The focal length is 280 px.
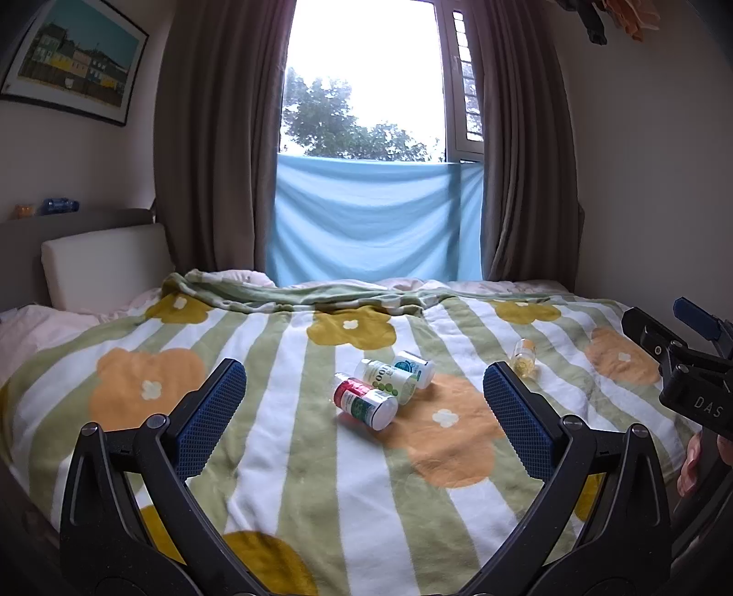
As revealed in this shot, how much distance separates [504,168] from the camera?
1.220 metres

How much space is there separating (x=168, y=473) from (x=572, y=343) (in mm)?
859

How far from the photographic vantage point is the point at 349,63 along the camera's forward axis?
118.9cm

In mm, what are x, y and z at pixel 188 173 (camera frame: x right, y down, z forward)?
(-836, -523, 1071)

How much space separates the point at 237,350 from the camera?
24.56 inches

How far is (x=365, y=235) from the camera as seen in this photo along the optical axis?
134.1 cm

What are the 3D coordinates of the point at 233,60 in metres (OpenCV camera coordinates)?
(-0.671, -1.134, 0.970)

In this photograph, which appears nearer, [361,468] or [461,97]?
[361,468]

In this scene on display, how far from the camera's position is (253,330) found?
2.399 ft

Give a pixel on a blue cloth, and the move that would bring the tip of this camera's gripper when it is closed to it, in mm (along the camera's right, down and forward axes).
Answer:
(376,220), offset (48, -339, 1190)

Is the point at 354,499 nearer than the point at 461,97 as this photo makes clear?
Yes

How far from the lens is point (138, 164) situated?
93.9 centimetres

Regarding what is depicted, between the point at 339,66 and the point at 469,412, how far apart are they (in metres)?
1.624

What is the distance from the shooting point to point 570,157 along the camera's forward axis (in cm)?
110.6

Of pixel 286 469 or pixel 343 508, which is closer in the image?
pixel 343 508

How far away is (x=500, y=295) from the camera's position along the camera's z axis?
3.374 ft

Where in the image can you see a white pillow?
(106, 266)

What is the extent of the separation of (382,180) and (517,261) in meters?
0.790

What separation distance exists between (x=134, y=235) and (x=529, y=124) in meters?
1.911
